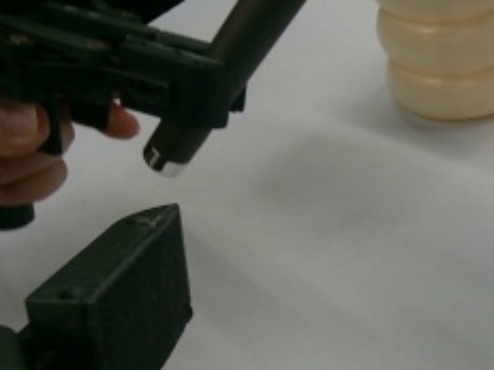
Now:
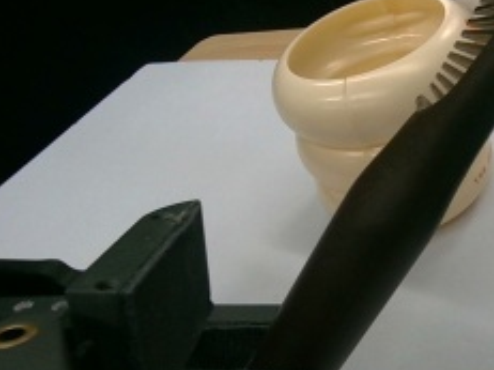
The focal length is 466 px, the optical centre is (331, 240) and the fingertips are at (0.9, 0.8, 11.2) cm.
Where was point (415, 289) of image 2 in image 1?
[455, 160]
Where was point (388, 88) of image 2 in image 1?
out of view
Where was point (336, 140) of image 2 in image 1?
[411, 10]
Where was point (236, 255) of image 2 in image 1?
[303, 124]
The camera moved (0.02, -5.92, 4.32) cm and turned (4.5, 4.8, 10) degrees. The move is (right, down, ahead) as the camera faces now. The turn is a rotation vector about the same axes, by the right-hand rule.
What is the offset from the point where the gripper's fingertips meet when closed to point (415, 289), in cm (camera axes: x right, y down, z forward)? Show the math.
Match in image 1: (455, 160)
Lens distortion: small
With the camera's turn undone = (455, 160) rotated by (-4.5, -4.8, -10) degrees = (401, 182)
Shift in y = 182 - 289 = -107 px
Pixels from centre = 182 - 240 = -58 px
Depth = (focal length · move down - pixels from centre · move ahead) / shift = (466 · (-5.92) - (-58) · 4.32) / (-107) = (-2758.72 - (-250.56)) / (-107) = -2508.16 / (-107) = 23.4 cm
Right of the camera = (x - centre x) · depth / focal length = (415 - 331) · 23.4 / 466 = 4.2 cm
Down from the camera = (y - centre y) · depth / focal length = (289 - 240) · 23.4 / 466 = 2.5 cm
Offset = (right, down, depth) - fingertips = (4.2, 2.5, 23.4) - (0.9, 0.8, 11.2) = (3.3, 1.7, 12.2) cm
Between the fingers? no
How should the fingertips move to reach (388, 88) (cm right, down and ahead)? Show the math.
Match in image 1: out of view, so can't triangulate
Depth by eye ≈ 19.1 cm
Right of the camera = (x - centre x) · depth / focal length = (388 - 331) · 19.1 / 466 = 2.3 cm
Down from the camera = (y - centre y) · depth / focal length = (88 - 240) · 19.1 / 466 = -6.2 cm
Offset = (right, down, depth) - fingertips = (2.3, -6.2, 19.1) - (0.9, 0.8, 11.2) = (1.4, -7.0, 7.9) cm
Between the fingers? no
